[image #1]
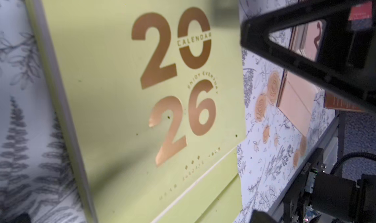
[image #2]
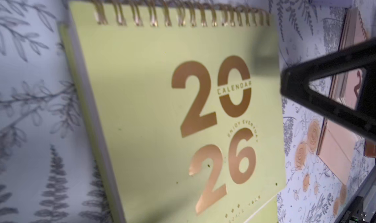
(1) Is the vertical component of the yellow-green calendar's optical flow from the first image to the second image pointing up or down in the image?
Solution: down
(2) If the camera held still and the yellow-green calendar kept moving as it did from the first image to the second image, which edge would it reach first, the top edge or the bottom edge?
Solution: the bottom edge
